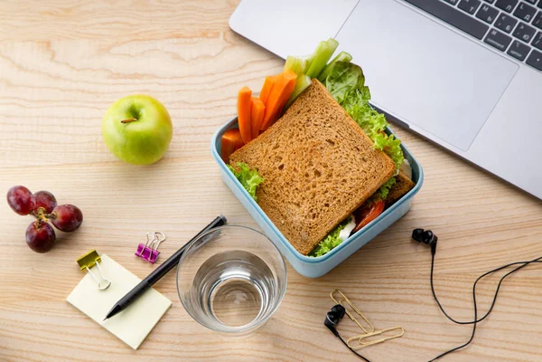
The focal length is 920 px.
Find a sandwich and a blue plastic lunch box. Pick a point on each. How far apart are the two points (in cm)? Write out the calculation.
Sandwich: pixel (320, 157), depth ~ 77.6 cm
Blue plastic lunch box: pixel (283, 242), depth ~ 74.7 cm
Gap in the image plane ~ 7.6 cm
Depth gap = 77.6 - 74.7 = 2.9 cm
Distance = sqrt(gap in the image plane**2 + depth gap**2) = sqrt(7.6**2 + 2.9**2) = 8.1 cm
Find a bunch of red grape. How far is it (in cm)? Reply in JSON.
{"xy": [43, 215], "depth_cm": 79.0}
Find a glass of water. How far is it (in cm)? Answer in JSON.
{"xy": [231, 280], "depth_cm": 79.4}
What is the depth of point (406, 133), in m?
0.826
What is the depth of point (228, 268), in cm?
79.2
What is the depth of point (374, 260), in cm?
79.9
